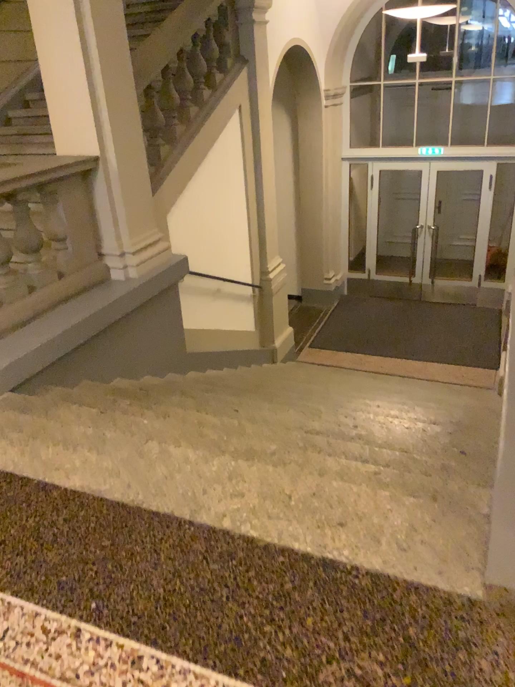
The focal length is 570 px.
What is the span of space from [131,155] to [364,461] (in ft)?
9.51

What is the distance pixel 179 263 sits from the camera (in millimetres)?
4500

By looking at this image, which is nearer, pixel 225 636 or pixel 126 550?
pixel 225 636

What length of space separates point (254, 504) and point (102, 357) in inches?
91.3

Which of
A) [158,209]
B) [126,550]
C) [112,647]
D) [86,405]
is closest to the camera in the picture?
[112,647]

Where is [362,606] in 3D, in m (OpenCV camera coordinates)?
(0.30, 0.76, 1.60)

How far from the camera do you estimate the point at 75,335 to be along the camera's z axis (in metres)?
3.60

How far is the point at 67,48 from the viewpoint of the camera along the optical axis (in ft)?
12.3

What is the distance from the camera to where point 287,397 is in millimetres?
4008

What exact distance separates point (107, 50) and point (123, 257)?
141cm

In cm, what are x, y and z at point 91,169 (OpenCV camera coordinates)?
(-113, -114, 391)

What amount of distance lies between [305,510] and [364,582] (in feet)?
1.13

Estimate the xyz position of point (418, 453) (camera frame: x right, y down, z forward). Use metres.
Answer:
(0.77, 0.56, 2.73)

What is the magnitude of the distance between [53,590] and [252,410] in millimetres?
1806

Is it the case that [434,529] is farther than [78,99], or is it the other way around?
[78,99]

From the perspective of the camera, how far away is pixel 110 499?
206 cm

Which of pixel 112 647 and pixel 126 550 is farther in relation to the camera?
pixel 126 550

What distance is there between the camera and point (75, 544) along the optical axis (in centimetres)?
188

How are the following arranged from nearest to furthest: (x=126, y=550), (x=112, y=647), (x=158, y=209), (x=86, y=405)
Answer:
(x=112, y=647) < (x=126, y=550) < (x=86, y=405) < (x=158, y=209)

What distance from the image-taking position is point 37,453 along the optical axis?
234 centimetres

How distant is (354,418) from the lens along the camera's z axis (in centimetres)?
347

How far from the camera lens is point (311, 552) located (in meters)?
1.78

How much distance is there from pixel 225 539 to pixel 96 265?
111 inches
